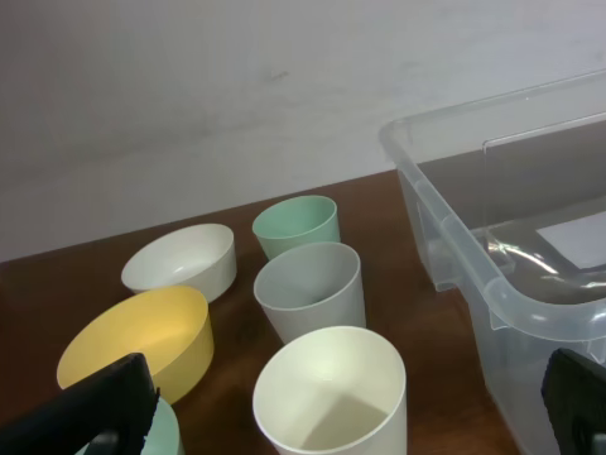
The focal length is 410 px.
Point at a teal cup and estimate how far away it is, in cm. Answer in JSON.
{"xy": [297, 221], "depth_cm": 40.0}
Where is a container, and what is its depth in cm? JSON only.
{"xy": [577, 178], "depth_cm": 41.6}
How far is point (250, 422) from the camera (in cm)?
29.1
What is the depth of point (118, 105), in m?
0.550
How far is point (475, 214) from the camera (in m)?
0.422
